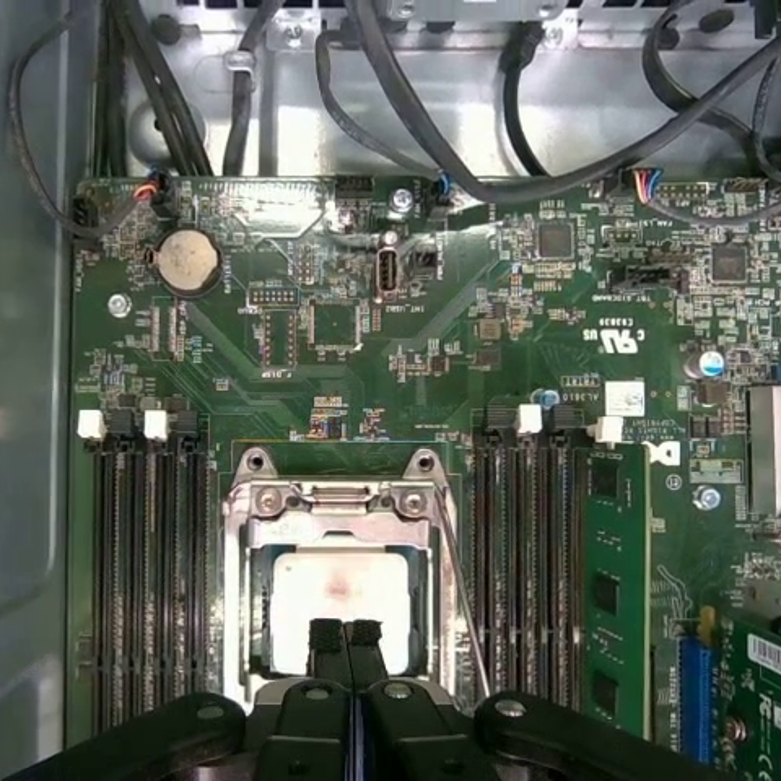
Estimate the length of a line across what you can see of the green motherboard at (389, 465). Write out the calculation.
Real span ≈ 22.4 cm
Edge pixels: (70, 454), (748, 478)
Span in the image = √((748 − 70)² + (478 − 454)²) = 678 px
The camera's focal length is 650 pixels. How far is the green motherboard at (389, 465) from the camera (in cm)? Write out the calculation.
Depth = focal length × real span ÷ span in the image = 650 × 22.4 ÷ 678 = 21.5 cm
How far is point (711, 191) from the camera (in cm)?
21.5
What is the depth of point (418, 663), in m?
0.205
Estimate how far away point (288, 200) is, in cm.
21.7
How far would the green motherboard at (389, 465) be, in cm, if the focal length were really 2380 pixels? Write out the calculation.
Depth = focal length × real span ÷ span in the image = 2380 × 22.4 ÷ 678 = 78.6 cm
